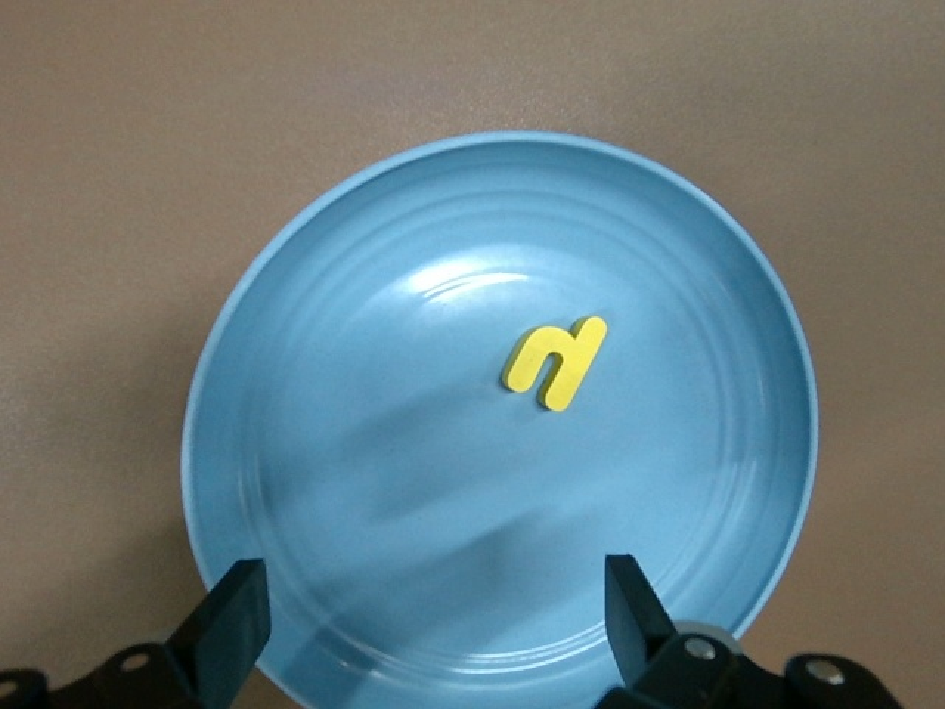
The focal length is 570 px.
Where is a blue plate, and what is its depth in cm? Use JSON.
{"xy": [296, 443], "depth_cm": 17.9}
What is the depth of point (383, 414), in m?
0.18
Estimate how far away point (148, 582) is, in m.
0.18
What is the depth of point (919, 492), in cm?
22.9
